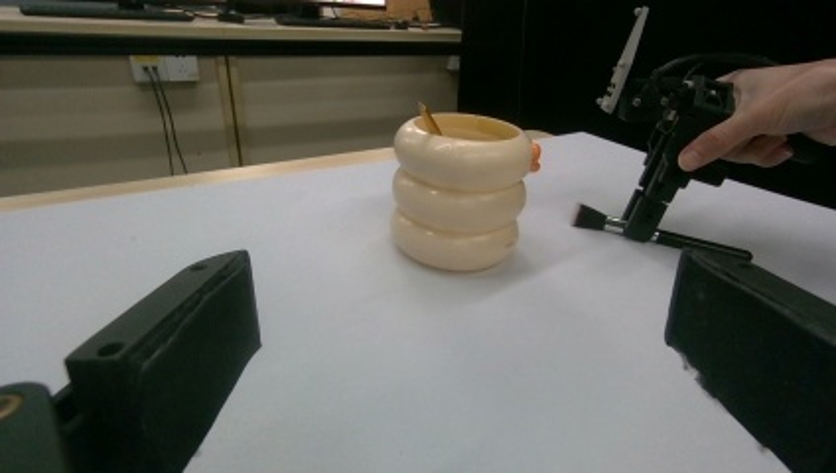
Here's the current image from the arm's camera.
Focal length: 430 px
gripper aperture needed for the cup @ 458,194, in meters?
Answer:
0.096 m
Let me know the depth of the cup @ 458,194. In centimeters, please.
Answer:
29.0 cm
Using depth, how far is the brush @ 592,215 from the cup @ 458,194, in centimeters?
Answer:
17.4 cm
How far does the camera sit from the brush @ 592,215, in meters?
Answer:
0.399 m
